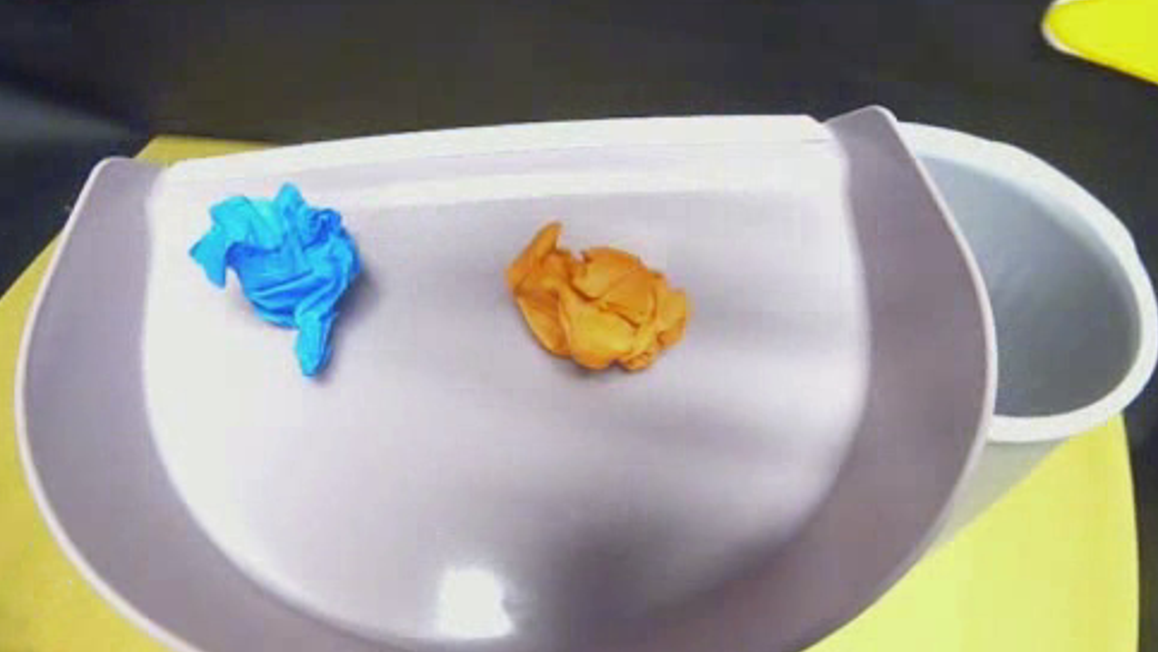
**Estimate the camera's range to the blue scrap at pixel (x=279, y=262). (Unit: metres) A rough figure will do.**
Roughly 0.18 m.

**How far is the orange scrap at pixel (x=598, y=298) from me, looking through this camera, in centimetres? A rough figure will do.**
17 cm, roughly.

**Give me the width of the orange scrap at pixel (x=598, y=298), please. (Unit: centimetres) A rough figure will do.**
That'd be about 4 cm.

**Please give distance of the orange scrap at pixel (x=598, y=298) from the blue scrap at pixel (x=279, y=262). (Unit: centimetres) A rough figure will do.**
Best guess: 8 cm.

